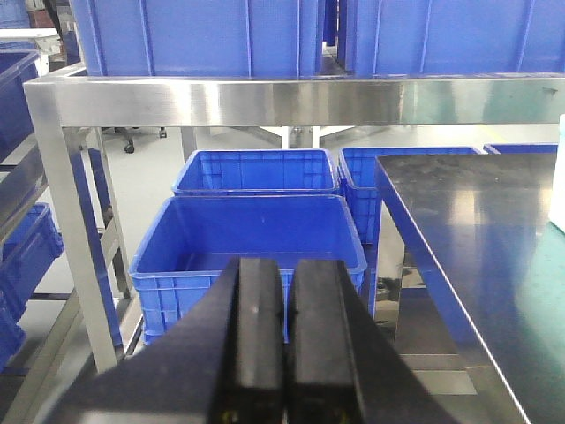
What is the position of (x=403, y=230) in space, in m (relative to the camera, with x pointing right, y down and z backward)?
(0.134, 0.040, -0.453)

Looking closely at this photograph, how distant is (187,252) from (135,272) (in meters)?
0.298

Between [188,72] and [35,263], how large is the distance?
0.828 m

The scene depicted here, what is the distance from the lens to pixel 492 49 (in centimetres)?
59.0

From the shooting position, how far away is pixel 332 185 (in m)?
1.164

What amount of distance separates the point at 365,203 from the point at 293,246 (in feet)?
0.661

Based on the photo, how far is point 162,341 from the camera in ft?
0.257

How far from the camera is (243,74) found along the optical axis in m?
0.588

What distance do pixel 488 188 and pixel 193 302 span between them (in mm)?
502

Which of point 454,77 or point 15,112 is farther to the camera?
point 15,112

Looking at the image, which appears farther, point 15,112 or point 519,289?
point 15,112

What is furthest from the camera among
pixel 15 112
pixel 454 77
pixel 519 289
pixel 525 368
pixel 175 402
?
pixel 15 112

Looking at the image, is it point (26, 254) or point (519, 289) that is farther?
point (26, 254)

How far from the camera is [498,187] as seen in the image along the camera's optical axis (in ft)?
1.624

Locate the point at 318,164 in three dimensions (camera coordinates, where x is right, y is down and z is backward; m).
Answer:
(0.138, -0.082, -1.326)

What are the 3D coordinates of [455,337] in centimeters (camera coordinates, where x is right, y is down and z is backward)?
(13.3, 10.6, -32.1)

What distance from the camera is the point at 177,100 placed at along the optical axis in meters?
0.547

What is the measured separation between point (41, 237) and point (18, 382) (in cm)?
37.3

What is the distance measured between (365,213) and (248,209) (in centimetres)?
28.4

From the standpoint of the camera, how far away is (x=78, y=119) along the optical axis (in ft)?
1.829

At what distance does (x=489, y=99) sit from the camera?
1.792ft

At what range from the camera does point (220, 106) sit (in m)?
0.550

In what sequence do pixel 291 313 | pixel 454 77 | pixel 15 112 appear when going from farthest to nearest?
pixel 15 112 > pixel 454 77 > pixel 291 313
